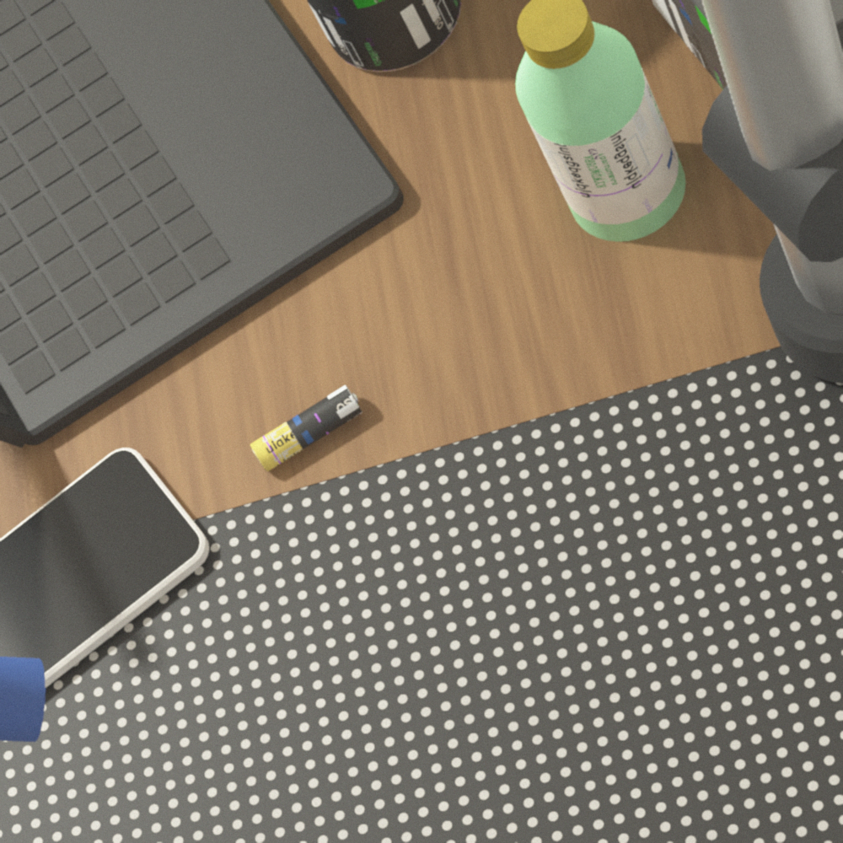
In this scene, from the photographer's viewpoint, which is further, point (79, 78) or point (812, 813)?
point (79, 78)

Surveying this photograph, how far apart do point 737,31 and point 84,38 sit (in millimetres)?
477

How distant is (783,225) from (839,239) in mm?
26

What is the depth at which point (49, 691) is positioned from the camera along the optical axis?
4.880ft

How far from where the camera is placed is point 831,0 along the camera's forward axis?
1.446 metres

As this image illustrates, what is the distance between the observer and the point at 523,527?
1458 millimetres

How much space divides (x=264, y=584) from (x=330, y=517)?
0.041 meters

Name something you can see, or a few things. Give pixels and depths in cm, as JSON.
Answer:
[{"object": "battery", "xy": [306, 428], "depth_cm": 149.7}]

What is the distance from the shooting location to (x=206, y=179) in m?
1.578

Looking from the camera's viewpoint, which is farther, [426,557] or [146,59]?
[146,59]

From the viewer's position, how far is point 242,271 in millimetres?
1548

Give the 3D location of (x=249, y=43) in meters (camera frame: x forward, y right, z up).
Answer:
(1.609, -0.081, 0.178)

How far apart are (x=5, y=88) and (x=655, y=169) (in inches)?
13.54

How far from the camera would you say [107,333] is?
1552 millimetres

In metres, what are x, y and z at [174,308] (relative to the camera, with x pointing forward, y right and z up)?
(1.549, -0.112, 0.052)

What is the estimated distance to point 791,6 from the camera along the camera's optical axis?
1.241 meters

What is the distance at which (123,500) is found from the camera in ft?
4.963

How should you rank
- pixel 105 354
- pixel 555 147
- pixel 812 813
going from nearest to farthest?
pixel 812 813
pixel 555 147
pixel 105 354
